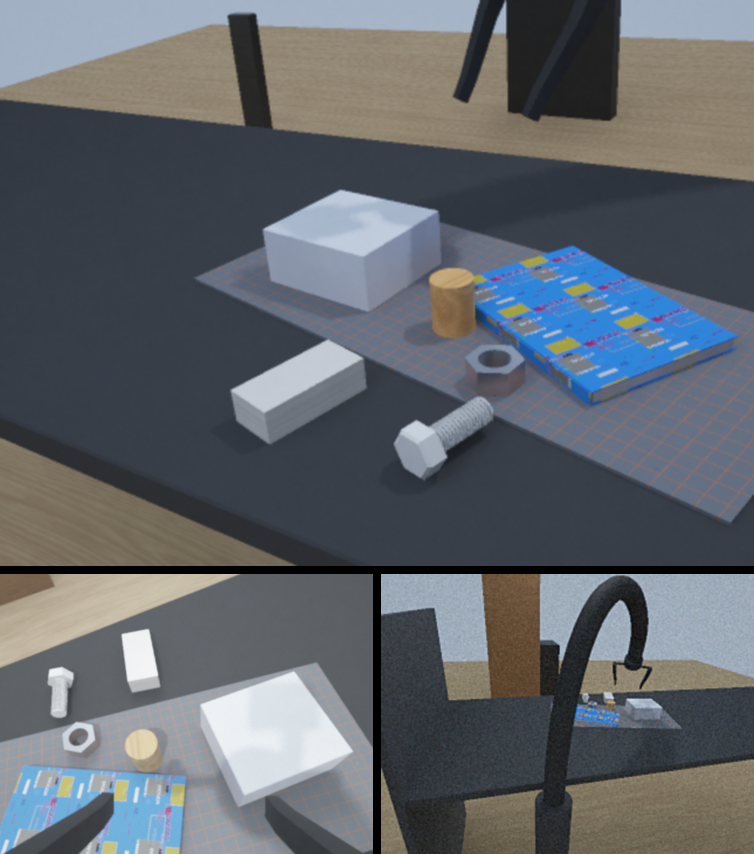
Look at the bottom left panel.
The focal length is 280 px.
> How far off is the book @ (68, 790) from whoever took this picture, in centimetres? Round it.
33
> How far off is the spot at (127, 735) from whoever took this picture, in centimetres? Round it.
37
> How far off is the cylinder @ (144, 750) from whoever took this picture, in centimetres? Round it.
31
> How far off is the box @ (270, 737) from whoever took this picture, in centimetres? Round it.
30
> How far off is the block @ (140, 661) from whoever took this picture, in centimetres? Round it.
40
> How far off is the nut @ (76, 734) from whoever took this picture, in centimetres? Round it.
37
